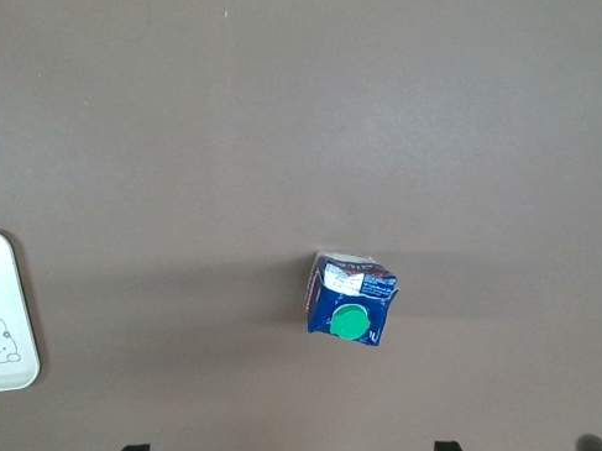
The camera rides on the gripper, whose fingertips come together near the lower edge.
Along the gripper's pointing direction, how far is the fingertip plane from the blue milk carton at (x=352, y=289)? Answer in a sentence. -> Along the tool axis, the blue milk carton at (x=352, y=289) sits beyond the tool tip by 25.4 cm.
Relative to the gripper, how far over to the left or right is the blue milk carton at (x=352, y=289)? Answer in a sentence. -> Relative to the jaws, the side-to-side position of the blue milk carton at (x=352, y=289) is 3.8 cm right.
